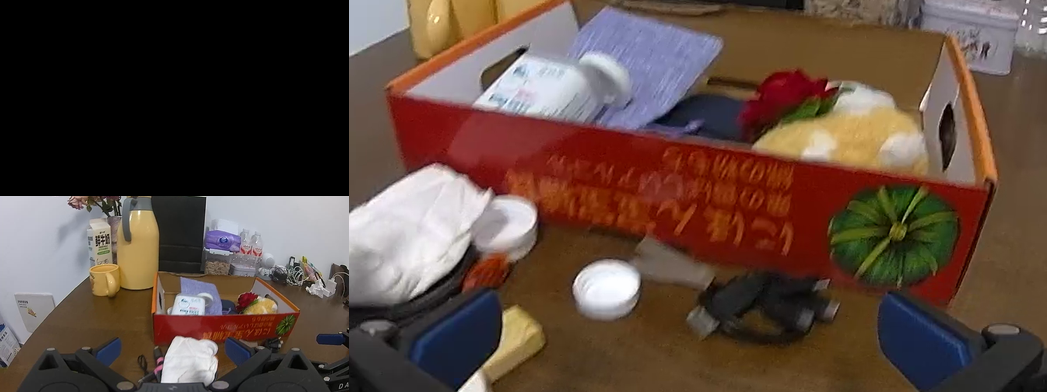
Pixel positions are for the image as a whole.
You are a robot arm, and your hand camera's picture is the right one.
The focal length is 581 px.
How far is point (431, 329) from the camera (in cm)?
9.9
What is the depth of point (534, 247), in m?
0.296
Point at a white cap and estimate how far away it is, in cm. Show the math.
Location: (605, 288)
Edge pixels: (572, 286), (640, 294)
Apparent size = √((640 - 572)² + (294 - 286)²) = 68 px
Physical size ≈ 3.2 cm
Distance from the camera = focal length · physical size / apparent size = 581 · 3.2 / 68 = 27.3 cm
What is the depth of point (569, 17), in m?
0.493
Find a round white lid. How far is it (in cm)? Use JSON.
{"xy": [508, 224], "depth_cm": 28.8}
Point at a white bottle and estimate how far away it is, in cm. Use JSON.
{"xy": [555, 89], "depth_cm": 33.1}
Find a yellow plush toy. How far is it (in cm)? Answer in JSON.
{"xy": [845, 131], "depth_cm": 29.8}
